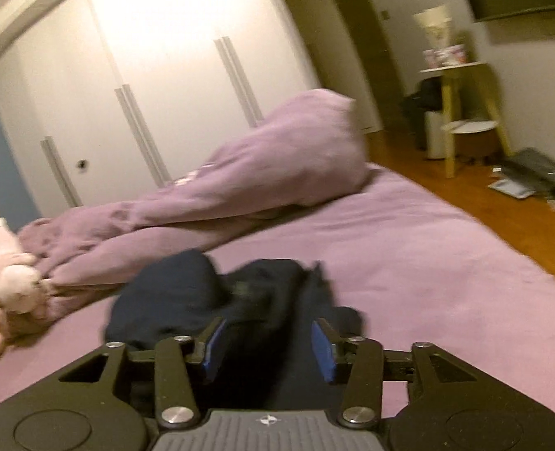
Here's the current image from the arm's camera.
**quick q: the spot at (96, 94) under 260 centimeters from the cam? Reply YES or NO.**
YES

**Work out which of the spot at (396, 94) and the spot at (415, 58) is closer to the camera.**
spot at (415, 58)

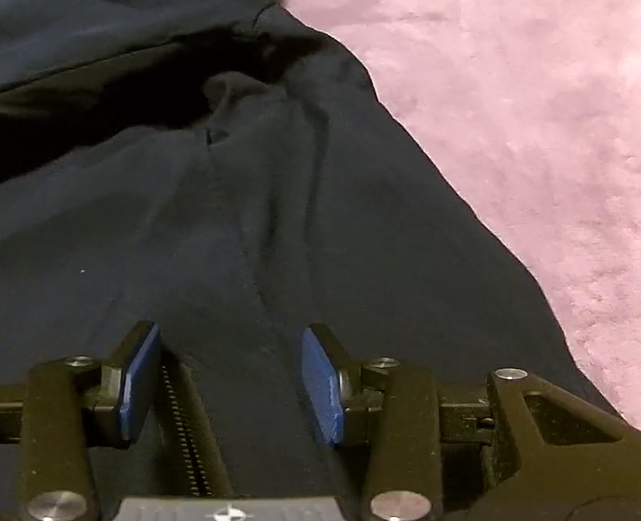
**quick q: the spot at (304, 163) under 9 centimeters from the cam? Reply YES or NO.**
NO

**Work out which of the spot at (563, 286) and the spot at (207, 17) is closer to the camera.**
spot at (563, 286)

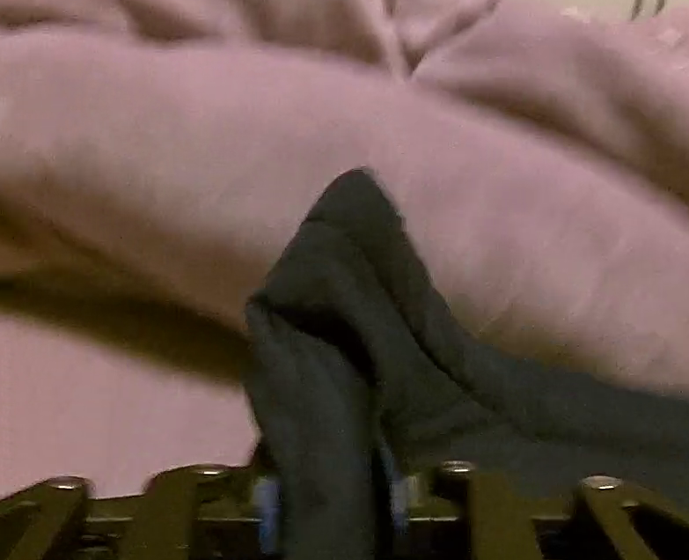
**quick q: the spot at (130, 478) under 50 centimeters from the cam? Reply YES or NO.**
YES

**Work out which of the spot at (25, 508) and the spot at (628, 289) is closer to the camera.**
spot at (25, 508)

